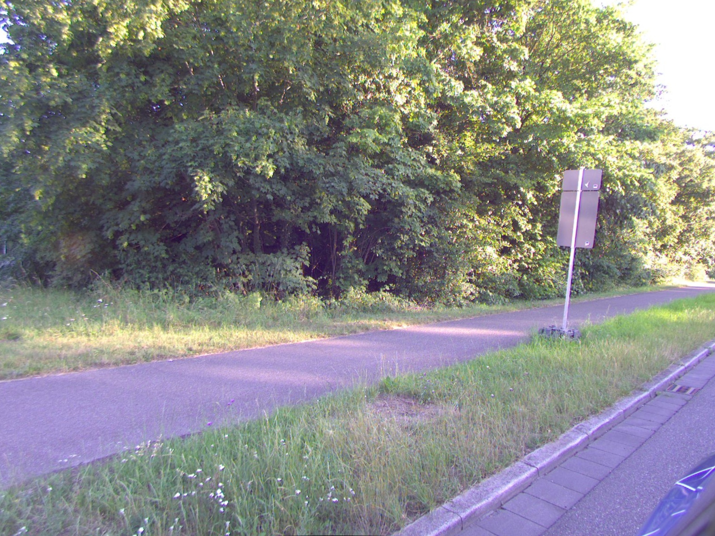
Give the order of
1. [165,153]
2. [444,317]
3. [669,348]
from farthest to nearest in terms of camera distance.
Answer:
[444,317], [165,153], [669,348]

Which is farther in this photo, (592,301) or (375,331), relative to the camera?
(592,301)

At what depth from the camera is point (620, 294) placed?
18.8 m

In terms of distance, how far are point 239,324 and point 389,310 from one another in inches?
173

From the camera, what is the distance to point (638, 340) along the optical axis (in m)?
6.87

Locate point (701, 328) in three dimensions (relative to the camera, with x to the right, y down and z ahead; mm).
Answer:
(6968, 1172, 9401)

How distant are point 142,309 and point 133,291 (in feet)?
2.79

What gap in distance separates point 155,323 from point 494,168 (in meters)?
10.3

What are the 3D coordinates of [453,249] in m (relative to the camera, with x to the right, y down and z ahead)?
(2.65, -0.48, 12.46)

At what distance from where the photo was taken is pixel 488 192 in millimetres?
16183

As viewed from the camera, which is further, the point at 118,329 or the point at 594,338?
the point at 594,338

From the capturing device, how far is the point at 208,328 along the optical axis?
290 inches

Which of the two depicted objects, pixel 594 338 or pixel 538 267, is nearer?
pixel 594 338

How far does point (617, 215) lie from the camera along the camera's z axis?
66.2 ft

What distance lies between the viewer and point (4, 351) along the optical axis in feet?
17.5

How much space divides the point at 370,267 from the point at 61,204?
7633 mm

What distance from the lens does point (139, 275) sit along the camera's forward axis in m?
10.2

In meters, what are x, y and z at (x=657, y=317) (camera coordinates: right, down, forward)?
(6.52, 1.04, 10.03)

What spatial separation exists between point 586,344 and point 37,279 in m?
14.1

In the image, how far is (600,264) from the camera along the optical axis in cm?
2043

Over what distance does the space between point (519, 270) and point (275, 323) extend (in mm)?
9154

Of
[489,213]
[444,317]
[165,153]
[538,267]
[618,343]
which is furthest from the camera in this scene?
[538,267]

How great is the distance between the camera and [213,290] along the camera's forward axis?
10.4 meters
